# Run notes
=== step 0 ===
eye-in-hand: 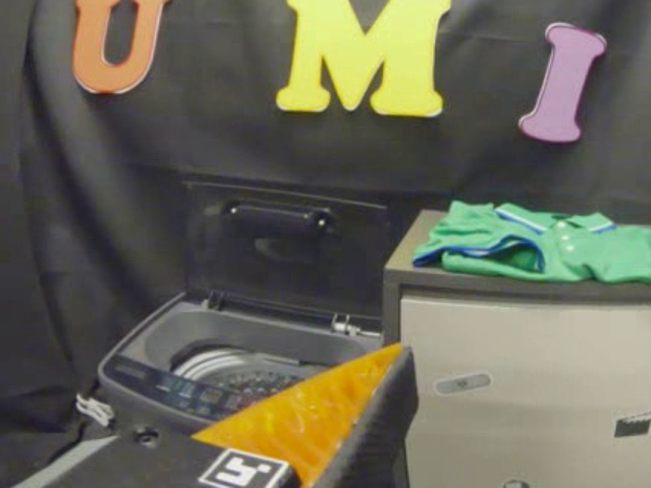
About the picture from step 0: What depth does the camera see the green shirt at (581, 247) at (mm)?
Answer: 469 mm.
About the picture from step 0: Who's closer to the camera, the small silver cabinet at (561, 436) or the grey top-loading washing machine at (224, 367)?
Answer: The small silver cabinet.
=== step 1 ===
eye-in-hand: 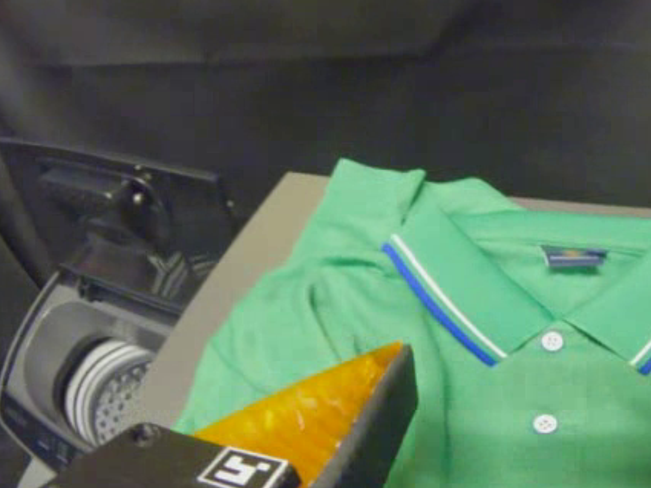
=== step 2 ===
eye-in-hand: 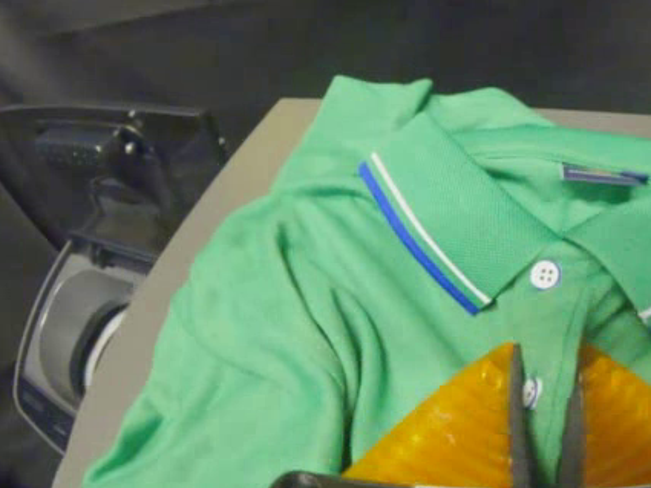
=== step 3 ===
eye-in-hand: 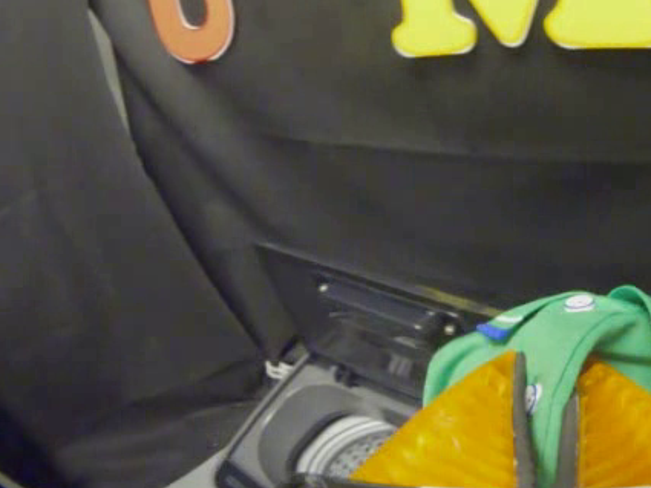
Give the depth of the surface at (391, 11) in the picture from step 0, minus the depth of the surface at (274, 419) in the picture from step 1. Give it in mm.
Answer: 815 mm.
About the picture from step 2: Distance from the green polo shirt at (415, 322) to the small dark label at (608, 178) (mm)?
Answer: 88 mm.
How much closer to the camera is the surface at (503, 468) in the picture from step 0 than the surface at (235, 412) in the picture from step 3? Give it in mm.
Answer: 985 mm.
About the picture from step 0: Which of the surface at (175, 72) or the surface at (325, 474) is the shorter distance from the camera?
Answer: The surface at (325, 474).
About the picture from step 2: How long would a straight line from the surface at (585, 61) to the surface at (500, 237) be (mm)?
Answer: 474 mm.
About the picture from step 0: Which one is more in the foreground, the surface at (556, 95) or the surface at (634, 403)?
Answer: The surface at (634, 403).
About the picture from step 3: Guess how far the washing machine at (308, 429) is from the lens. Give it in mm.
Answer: 661 mm.
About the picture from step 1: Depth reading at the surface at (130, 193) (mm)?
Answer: 430 mm.
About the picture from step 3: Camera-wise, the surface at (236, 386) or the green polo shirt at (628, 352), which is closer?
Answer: The green polo shirt at (628, 352).
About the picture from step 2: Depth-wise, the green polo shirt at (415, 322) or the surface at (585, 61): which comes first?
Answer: The green polo shirt at (415, 322).
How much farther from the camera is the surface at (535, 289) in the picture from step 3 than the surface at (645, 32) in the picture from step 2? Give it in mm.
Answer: 336 mm.
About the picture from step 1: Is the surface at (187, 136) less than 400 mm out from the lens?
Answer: No.
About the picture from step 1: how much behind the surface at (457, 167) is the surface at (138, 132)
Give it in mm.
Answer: 154 mm.
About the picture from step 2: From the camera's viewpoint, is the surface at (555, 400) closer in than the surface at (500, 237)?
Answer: Yes.
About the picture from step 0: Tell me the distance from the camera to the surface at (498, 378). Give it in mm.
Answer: 463 mm.
